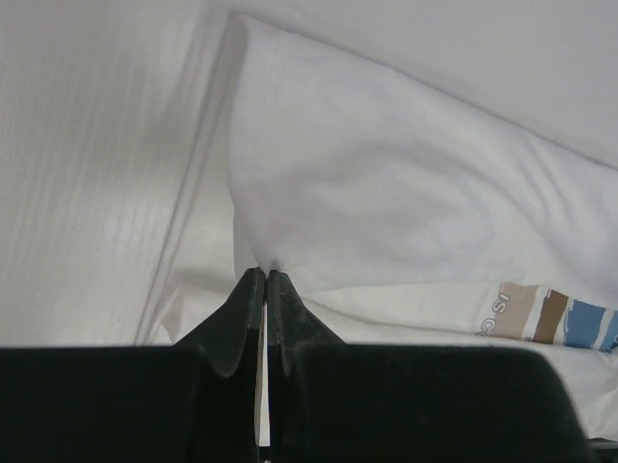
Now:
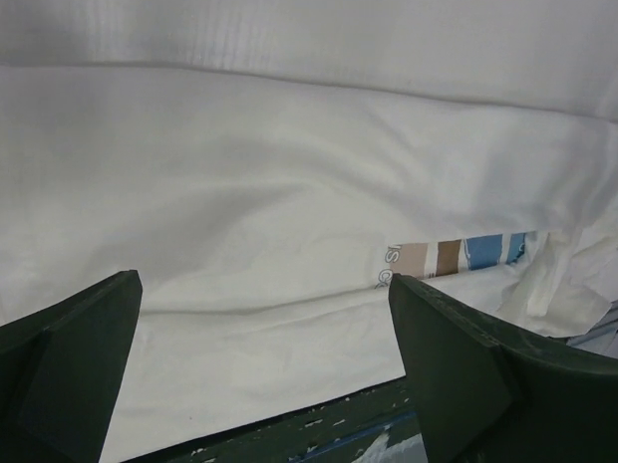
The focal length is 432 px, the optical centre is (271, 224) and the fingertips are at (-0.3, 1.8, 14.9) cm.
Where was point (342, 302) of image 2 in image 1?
[444, 338]
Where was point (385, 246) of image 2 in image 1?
[497, 292]
